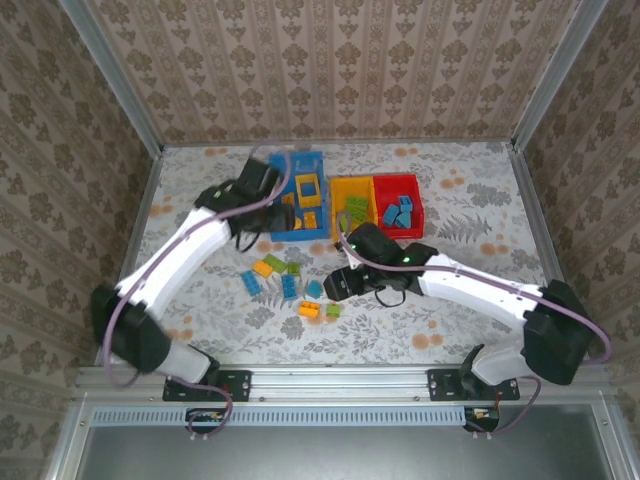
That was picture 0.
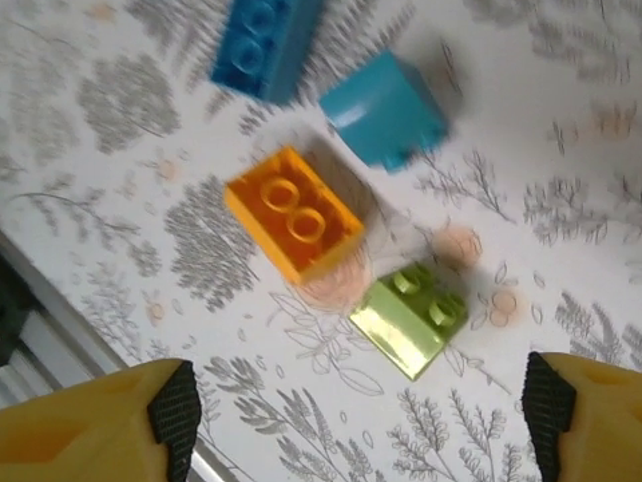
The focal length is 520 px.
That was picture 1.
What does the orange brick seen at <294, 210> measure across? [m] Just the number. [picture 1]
0.034
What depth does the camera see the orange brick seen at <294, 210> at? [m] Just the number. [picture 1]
0.201
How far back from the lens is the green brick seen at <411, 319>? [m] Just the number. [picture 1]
0.173
